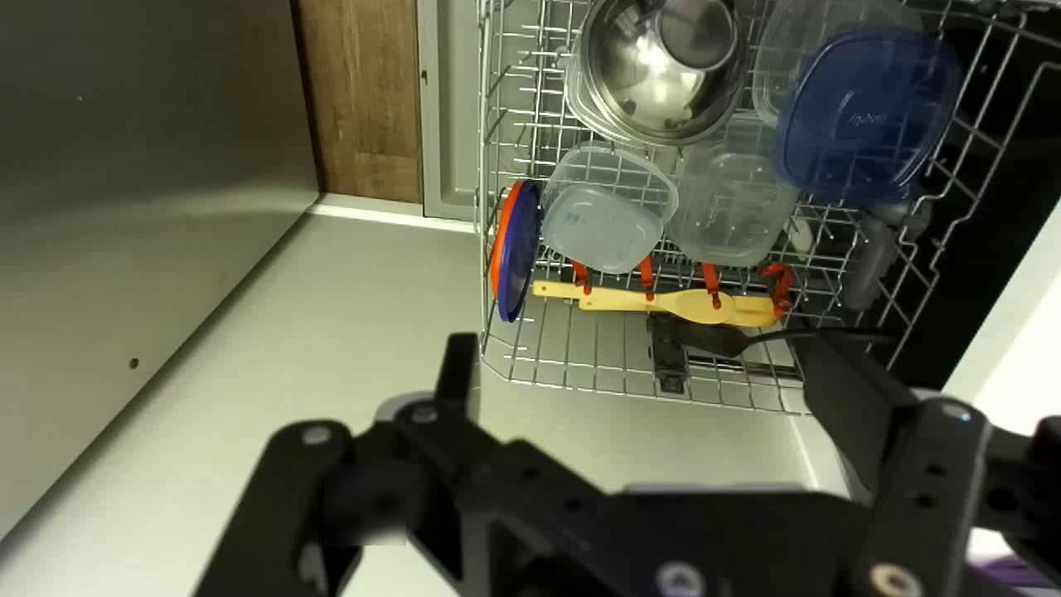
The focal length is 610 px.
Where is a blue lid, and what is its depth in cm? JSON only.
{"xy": [869, 116], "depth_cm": 63.6}
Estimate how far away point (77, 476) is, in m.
0.79
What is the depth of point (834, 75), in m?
0.61
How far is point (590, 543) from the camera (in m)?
0.07
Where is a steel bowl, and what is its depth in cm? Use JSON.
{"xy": [663, 71], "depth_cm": 65.3}
